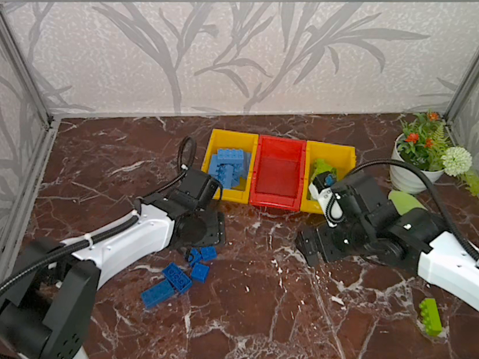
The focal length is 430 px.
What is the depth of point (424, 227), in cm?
56.6
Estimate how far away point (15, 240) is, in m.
1.010
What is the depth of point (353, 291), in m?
0.907
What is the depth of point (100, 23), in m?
1.037
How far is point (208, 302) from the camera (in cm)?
89.3
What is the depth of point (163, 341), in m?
0.841
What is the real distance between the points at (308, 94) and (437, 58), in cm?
34.7
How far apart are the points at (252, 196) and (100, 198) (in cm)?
37.8
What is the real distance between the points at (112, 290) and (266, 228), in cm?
36.9
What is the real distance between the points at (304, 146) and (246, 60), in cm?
27.8
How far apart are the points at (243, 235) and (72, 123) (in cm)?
60.5
